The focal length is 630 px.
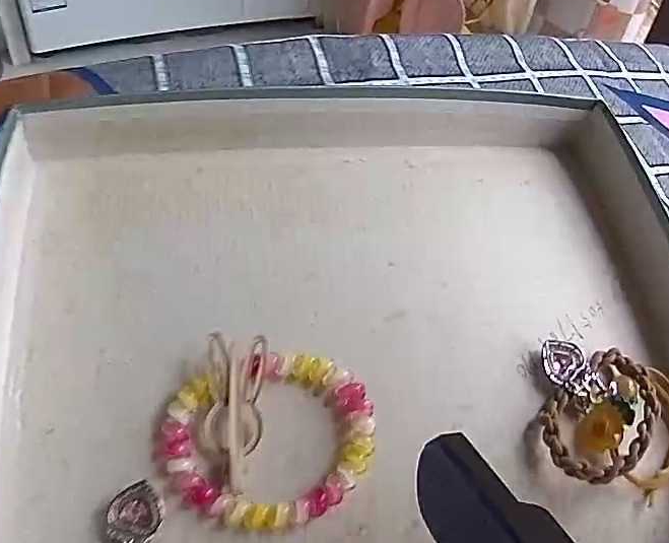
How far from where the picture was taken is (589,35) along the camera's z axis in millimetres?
806

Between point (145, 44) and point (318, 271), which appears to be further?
point (145, 44)

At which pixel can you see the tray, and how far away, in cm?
(335,247), 26.3 cm

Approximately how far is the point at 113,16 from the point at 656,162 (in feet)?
3.33

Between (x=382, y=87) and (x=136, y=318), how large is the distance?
149 mm

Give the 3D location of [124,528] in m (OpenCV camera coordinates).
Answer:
(-0.064, 0.084, 0.182)

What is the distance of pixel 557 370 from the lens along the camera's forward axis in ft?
0.79

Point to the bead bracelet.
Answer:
[266, 440]

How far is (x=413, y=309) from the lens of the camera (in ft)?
0.82

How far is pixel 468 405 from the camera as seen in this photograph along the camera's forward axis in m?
0.23

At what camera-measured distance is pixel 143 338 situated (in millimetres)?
226

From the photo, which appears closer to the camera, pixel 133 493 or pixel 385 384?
pixel 133 493

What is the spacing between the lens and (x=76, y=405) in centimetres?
20.7

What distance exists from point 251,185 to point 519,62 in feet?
0.65

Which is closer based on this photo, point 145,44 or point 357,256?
point 357,256

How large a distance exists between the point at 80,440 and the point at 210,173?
13.2cm

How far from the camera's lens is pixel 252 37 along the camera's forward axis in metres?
1.20

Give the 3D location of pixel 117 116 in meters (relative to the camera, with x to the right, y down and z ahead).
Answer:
(-0.092, -0.068, 0.254)

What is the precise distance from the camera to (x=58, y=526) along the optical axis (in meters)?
0.18
